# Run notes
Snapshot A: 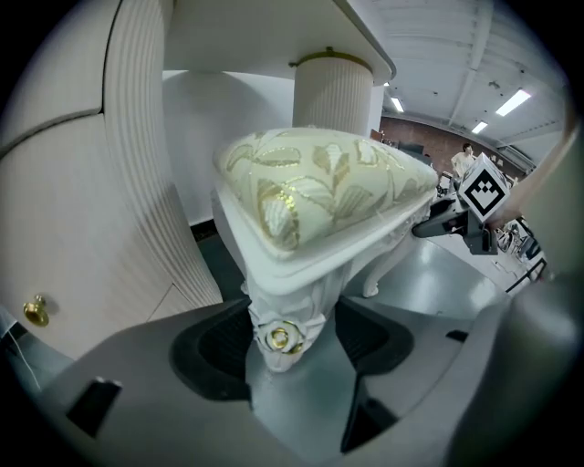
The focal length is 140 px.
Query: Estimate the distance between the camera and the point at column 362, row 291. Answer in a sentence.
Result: The point at column 362, row 291 has a depth from the camera of 42.2 centimeters.
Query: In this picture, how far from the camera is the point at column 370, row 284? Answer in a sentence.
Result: Along the camera's viewing axis, the point at column 370, row 284 is 38.0 centimeters out.
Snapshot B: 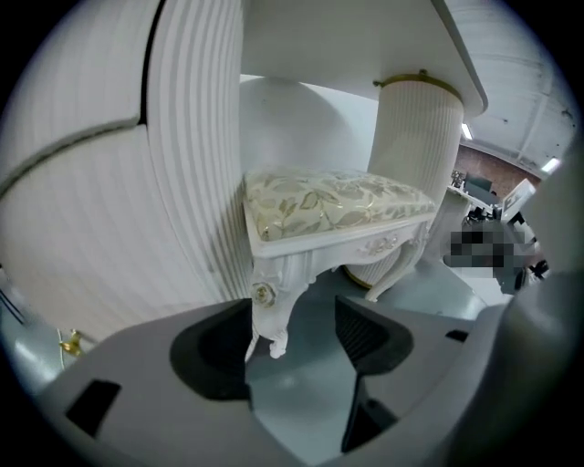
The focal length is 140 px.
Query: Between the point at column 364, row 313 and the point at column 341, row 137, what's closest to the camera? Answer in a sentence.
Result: In this photo, of the point at column 364, row 313 and the point at column 341, row 137, the one closer to the camera is the point at column 364, row 313.
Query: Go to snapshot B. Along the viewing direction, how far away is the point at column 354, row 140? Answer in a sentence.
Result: Along the camera's viewing axis, the point at column 354, row 140 is 53.0 centimeters out.
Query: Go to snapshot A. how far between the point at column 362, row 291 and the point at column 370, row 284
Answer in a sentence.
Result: The distance of the point at column 362, row 291 from the point at column 370, row 284 is about 5.9 centimeters.
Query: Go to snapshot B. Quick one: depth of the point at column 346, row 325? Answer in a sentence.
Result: Looking through the camera, the point at column 346, row 325 is about 7.6 centimeters away.
